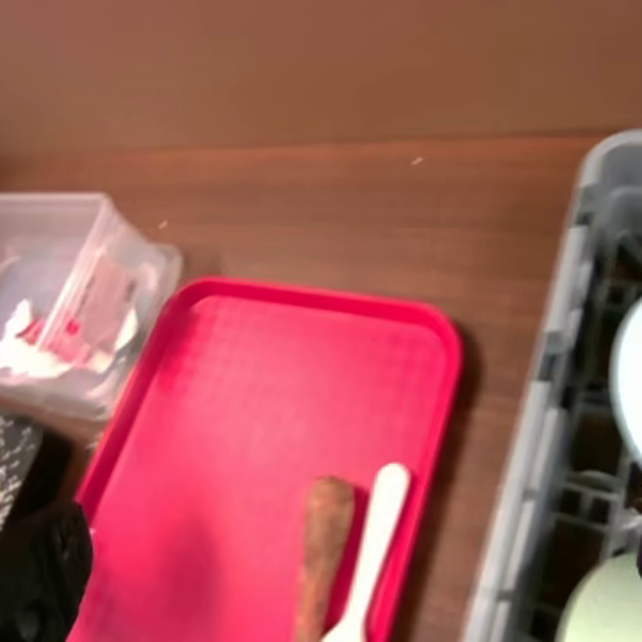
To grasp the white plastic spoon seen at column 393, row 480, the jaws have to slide right.
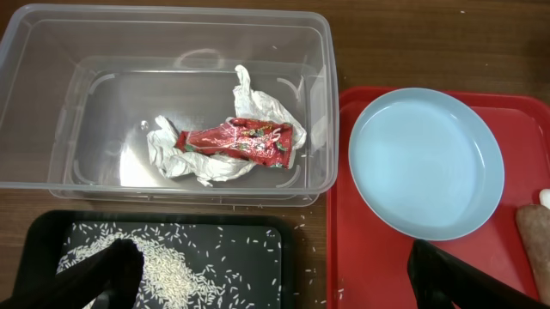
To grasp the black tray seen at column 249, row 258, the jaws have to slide left.
